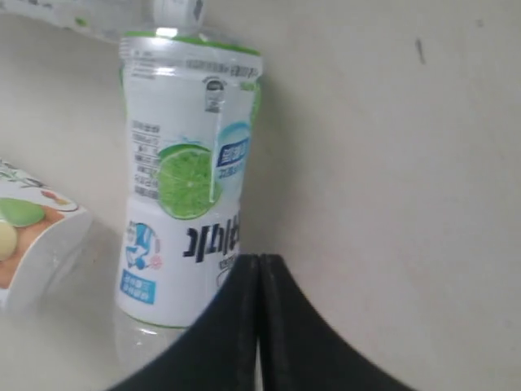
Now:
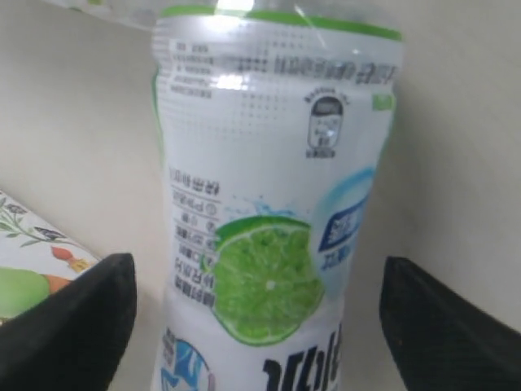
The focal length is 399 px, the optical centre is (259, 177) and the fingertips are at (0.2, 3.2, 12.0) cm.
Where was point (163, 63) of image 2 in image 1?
[126, 61]
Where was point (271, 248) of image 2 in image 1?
[189, 162]
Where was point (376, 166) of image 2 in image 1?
[249, 123]
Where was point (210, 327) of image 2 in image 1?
[156, 211]
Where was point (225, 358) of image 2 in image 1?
[166, 228]
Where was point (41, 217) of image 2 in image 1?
[31, 174]
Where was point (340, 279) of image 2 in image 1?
[231, 187]
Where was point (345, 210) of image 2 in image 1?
[231, 144]
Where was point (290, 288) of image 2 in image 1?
[200, 186]
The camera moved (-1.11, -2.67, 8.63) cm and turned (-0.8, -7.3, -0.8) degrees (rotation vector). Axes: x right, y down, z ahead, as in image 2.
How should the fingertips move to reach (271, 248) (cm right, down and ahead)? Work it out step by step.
Match in image 1: (189, 162)
Lens distortion: small
Corrected for the turn = (189, 162) rotated by (0.8, 7.3, 0.8) degrees = (241, 156)
Parallax in y = 156 − 248 = -92 px
Pixels from centre = 156 − 177 = -21 px
Depth = (focal length × move down − pixels from centre × move ahead) / parallax = (399 × (-2.67) − (-21) × 8.63) / (-92) = (-1065.33 − (-181.23)) / (-92) = -884.1 / (-92) = 9.6 cm
Right of the camera = (x − centre x) × depth / focal length = (271 − 259) × 9.6 / 399 = 0.3 cm
Down from the camera = (y − centre y) × depth / focal length = (248 − 177) × 9.6 / 399 = 1.7 cm
From the fingertips = (right, down, depth) − fingertips = (0.3, 1.7, 9.6) − (0.2, 3.2, 12.0) = (0.1, -1.5, -2.4) cm
Between the fingers? no
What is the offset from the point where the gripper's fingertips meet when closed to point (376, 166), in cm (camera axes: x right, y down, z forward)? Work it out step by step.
Match in image 1: (249, 123)
Lens distortion: small
Corrected for the turn = (249, 123) rotated by (0.8, 7.3, 0.8) degrees = (301, 117)
Parallax in x = 301 − 376 = -75 px
Pixels from centre = 301 − 259 = 42 px
Depth = (focal length × move right − pixels from centre × move ahead) / parallax = (399 × (-1.11) − 42 × 8.63) / (-75) = (-442.89 − 362.46) / (-75) = -805.35 / (-75) = 10.7 cm
Right of the camera = (x − centre x) × depth / focal length = (376 − 259) × 10.7 / 399 = 3.1 cm
Down from the camera = (y − centre y) × depth / focal length = (166 − 177) × 10.7 / 399 = -0.3 cm
From the fingertips = (right, down, depth) − fingertips = (3.1, -0.3, 10.7) − (0.2, 3.2, 12.0) = (2.9, -3.5, -1.3) cm
Between the fingers? no
